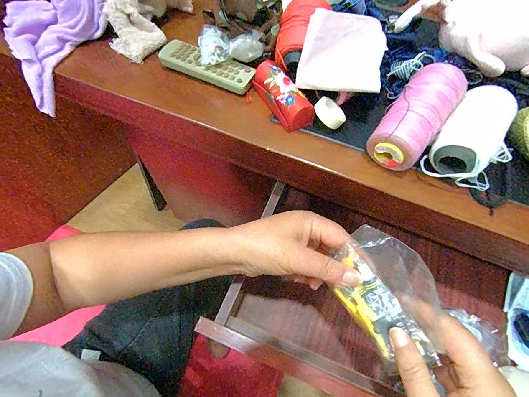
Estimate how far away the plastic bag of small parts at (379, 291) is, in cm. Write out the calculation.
Edge pixels: (353, 232), (439, 365)
Physical span parallel to the image plane ≈ 13.9 cm
Apparent span = sqrt((439 - 353)^2 + (365 - 232)^2) = 158 px
Focal length ≈ 270 px
Depth = focal length * physical span / apparent span = 270 * 13.9 / 158 = 23.8 cm
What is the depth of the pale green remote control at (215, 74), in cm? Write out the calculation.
Edge pixels: (159, 50), (251, 85)
Physical span parallel to the image plane ≈ 12.2 cm
Apparent span = sqrt((251 - 159)^2 + (85 - 50)^2) = 98 px
Depth = focal length * physical span / apparent span = 270 * 12.2 / 98 = 33.6 cm
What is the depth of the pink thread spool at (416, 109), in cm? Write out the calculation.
Edge pixels: (453, 65), (381, 166)
Physical span parallel to the image plane ≈ 12.4 cm
Apparent span = sqrt((453 - 381)^2 + (166 - 65)^2) = 124 px
Depth = focal length * physical span / apparent span = 270 * 12.4 / 124 = 27.0 cm
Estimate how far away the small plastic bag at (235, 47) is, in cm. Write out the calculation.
Edge pixels: (198, 47), (262, 42)
Physical span parallel to the image plane ≈ 7.7 cm
Apparent span = sqrt((262 - 198)^2 + (47 - 42)^2) = 64 px
Depth = focal length * physical span / apparent span = 270 * 7.7 / 64 = 32.5 cm
